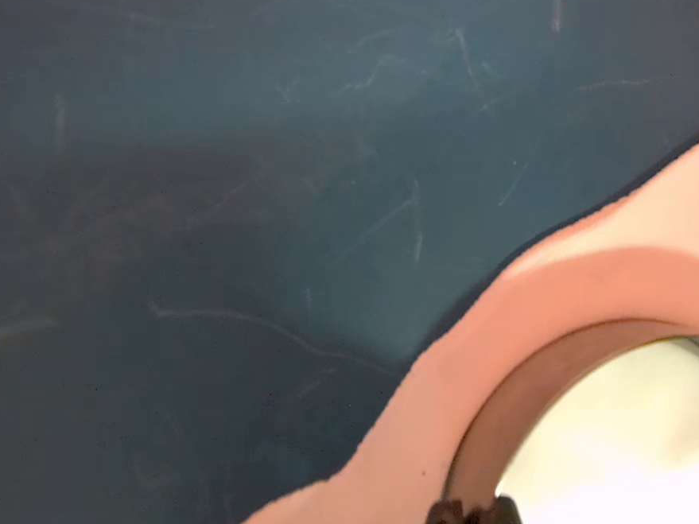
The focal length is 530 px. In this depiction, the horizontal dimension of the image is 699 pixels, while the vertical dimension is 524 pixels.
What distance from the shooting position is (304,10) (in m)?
0.100

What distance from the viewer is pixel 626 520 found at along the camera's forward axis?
0.099m

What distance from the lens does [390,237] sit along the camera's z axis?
0.103 m

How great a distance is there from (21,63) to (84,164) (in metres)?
0.018

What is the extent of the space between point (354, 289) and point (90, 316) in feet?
0.140

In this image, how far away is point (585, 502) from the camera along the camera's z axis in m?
0.099

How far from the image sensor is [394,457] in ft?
0.332

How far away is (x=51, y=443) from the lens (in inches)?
4.02

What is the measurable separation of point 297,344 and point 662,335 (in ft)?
0.224

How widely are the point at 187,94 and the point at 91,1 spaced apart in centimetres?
2.0

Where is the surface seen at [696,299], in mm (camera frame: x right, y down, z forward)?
(73, 8, 101)

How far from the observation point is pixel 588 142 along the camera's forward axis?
103 millimetres

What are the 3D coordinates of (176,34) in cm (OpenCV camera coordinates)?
(-2.8, -3.7, 9.9)

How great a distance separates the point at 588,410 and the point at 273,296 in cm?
6.2

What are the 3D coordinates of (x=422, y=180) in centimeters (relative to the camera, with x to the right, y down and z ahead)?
(1.5, -1.5, 10.2)

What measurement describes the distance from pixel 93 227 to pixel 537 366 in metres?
0.080

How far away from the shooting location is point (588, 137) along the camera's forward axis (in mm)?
104

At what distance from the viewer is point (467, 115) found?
0.335ft
